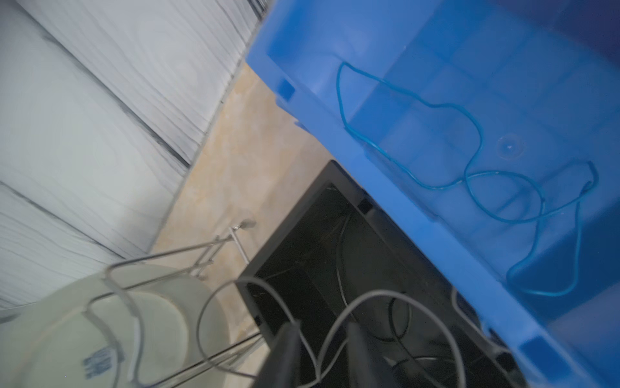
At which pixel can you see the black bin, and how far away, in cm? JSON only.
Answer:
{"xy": [302, 234], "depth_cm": 16.7}

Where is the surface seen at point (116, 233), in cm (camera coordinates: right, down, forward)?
(-28.8, 3.7, 30.9)

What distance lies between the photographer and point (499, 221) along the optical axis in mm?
149

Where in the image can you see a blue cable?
(469,177)

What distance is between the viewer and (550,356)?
6.4 centimetres

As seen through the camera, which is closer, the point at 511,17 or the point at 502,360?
the point at 502,360

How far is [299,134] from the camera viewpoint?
230mm

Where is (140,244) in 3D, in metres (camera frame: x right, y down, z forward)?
(-0.284, 0.058, 0.347)

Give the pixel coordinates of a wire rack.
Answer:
[136, 330]

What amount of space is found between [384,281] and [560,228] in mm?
118

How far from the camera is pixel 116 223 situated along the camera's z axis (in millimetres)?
301

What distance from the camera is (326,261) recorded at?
0.687 feet

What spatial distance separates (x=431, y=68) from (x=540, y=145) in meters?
0.089

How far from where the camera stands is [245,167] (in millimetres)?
263

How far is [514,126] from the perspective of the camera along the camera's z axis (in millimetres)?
148

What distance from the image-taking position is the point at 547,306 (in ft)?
0.457

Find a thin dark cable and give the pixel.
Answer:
(391, 317)

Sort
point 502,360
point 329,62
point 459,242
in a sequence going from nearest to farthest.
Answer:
1. point 459,242
2. point 502,360
3. point 329,62

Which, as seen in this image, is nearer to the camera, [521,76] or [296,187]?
[521,76]

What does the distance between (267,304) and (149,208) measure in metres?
0.267

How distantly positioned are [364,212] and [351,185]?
0.015 metres
